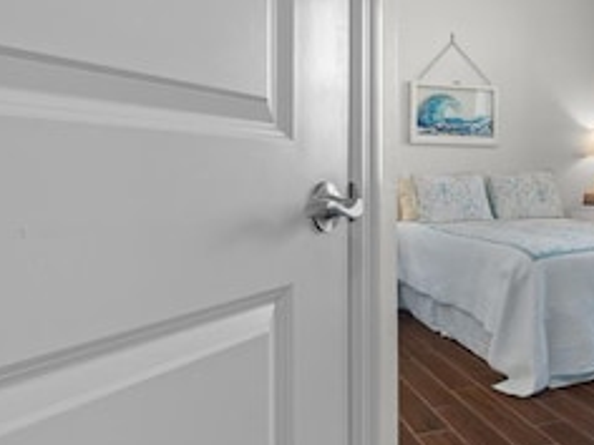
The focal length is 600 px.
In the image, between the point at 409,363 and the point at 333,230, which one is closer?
the point at 333,230

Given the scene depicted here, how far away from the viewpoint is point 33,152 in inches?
18.9

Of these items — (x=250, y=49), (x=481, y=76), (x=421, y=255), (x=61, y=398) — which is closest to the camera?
(x=61, y=398)

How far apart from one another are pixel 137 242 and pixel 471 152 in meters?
4.60

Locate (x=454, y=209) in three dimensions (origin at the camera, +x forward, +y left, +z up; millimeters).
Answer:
(4352, -1208, 100)

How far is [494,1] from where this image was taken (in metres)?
4.78

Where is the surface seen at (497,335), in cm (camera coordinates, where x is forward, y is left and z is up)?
(282, -99, -54)

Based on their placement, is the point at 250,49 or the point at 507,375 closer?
the point at 250,49

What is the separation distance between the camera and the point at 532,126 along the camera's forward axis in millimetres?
4945

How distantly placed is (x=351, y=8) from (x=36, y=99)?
48cm

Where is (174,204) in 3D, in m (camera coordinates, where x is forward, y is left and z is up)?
(0.58, 0.10, 0.02)

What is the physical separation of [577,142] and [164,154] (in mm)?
5212

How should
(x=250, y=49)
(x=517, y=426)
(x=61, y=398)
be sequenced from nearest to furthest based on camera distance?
1. (x=61, y=398)
2. (x=250, y=49)
3. (x=517, y=426)

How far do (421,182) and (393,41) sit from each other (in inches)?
140

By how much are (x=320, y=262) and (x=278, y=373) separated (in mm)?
141

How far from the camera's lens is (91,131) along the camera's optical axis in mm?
516

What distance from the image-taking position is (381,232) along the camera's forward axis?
0.89m

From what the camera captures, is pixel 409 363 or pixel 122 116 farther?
pixel 409 363

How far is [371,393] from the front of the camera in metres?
0.85

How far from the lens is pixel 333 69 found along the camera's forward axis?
0.78 meters

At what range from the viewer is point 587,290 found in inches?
108

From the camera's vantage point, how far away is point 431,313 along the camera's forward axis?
12.5 feet

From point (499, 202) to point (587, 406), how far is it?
2.35 m
